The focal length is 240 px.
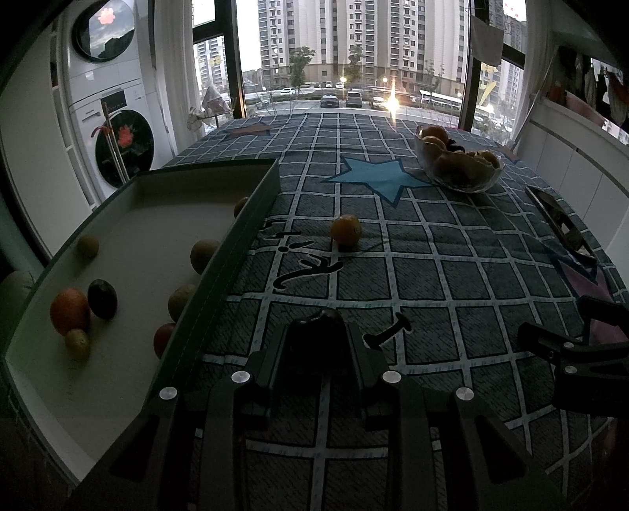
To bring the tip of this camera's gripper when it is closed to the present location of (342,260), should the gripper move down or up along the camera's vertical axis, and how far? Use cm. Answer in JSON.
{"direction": "up", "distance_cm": 4.1}

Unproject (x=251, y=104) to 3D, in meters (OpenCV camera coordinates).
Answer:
(-0.514, -1.298, 1.555)

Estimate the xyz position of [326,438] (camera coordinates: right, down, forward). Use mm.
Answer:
(5, 76, 90)

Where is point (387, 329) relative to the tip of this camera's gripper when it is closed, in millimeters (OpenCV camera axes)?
(40, -1, -1)

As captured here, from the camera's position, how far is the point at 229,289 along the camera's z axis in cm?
14.6

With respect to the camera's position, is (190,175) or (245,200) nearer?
(245,200)

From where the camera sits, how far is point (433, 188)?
0.242 metres

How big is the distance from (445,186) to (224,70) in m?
1.827

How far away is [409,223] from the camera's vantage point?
0.197 metres

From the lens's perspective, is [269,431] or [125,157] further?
[125,157]

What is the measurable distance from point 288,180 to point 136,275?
18.1 centimetres

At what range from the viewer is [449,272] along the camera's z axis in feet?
0.515

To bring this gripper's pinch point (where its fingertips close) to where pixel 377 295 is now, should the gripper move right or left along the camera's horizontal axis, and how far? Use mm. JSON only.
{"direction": "right", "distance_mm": 37}

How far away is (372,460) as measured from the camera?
0.081m

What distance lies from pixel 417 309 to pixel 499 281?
0.082 meters

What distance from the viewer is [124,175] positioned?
81.9 centimetres

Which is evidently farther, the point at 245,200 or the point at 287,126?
the point at 287,126

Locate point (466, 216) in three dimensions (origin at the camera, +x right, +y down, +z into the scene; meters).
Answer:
(0.150, -0.052, 0.206)

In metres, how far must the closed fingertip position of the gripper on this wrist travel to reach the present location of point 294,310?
0.018

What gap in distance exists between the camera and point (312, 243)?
7.04 inches

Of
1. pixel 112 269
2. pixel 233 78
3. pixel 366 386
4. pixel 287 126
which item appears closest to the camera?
pixel 366 386

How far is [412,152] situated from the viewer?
0.329 m

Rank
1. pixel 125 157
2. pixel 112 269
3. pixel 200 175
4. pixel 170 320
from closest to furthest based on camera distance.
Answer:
pixel 170 320
pixel 112 269
pixel 200 175
pixel 125 157

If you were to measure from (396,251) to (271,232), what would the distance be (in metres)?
0.098

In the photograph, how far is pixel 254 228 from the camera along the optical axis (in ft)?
0.582

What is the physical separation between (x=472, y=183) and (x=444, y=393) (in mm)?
248

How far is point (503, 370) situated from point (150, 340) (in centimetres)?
21.4
